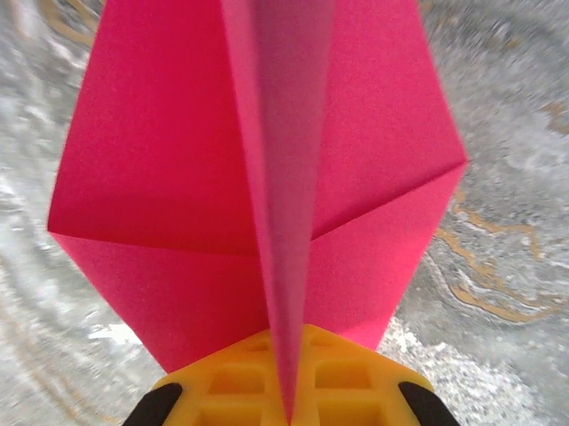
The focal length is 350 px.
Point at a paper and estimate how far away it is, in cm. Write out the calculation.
Position in the image: (216, 175)
Endpoints: (70, 126), (432, 231)
Size in pixels = √((432 - 70)² + (231 - 126)²) = 377 px
True size ≈ 8.1 cm
Depth = focal length · true size / size in pixels = 350 · 8.1 / 377 = 7.5 cm
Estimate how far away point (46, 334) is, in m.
0.103
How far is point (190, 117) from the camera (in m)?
0.068
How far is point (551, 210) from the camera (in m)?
0.094
